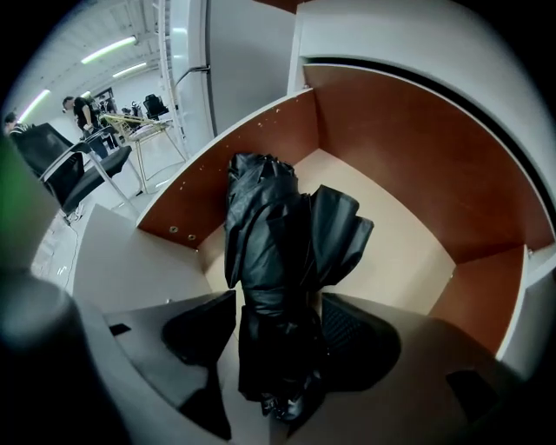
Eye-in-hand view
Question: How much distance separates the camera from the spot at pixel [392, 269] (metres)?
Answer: It's about 0.11 m away.

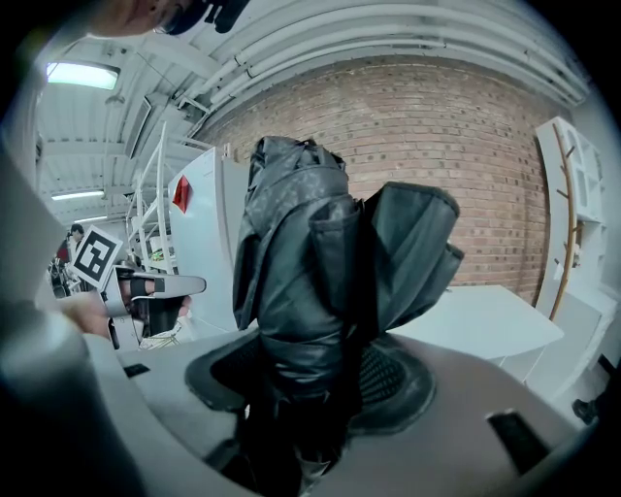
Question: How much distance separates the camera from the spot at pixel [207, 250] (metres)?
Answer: It's about 0.55 m away.

